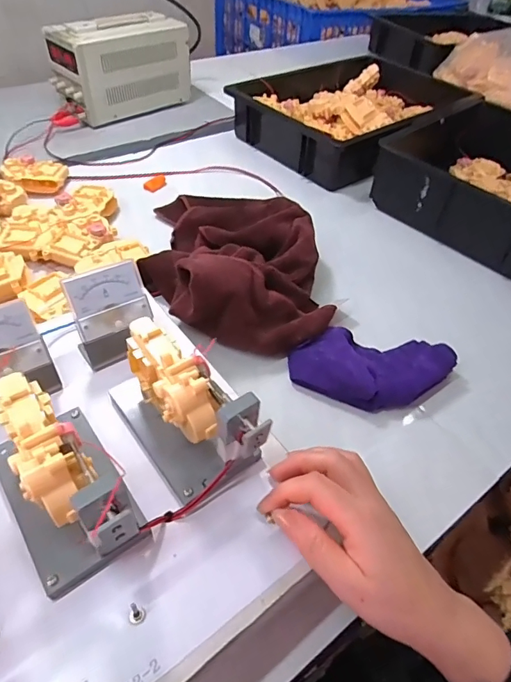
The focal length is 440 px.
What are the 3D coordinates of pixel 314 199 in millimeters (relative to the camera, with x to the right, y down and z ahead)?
(103, -246, 769)

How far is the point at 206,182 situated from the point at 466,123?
1.631 ft

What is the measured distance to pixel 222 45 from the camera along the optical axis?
1.808 metres

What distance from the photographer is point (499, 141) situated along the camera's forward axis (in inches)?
31.93

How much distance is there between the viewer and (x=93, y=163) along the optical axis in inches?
31.16

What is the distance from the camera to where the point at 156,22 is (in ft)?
2.953

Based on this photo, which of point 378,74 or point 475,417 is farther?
point 378,74

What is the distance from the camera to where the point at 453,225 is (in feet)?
2.199

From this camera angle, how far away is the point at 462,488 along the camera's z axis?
16.44 inches

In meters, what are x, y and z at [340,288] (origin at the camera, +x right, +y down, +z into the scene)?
(0.118, -0.072, 0.608)

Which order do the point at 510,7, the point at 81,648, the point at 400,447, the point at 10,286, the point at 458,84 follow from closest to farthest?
the point at 81,648 → the point at 400,447 → the point at 10,286 → the point at 458,84 → the point at 510,7

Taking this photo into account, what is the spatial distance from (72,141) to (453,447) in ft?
2.799

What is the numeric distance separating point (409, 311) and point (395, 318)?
22mm

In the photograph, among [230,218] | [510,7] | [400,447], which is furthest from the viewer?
[510,7]

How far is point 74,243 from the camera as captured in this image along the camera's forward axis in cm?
58.1

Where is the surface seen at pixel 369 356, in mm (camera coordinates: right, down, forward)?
(132, 18, 511)

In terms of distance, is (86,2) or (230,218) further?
(86,2)

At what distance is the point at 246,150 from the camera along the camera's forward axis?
0.875m

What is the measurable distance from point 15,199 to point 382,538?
0.660 meters

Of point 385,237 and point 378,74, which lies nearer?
point 385,237

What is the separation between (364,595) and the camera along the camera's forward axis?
27.6cm

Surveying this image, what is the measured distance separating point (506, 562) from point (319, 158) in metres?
0.687

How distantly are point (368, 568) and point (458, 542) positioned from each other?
48.6 centimetres
